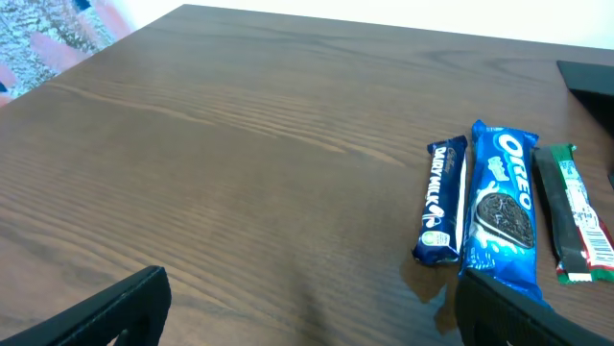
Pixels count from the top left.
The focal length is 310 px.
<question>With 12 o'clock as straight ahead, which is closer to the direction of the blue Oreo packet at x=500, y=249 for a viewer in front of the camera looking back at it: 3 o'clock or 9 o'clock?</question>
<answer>9 o'clock</answer>
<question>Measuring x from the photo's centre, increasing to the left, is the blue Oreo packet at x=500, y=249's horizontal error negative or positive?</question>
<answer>negative</answer>
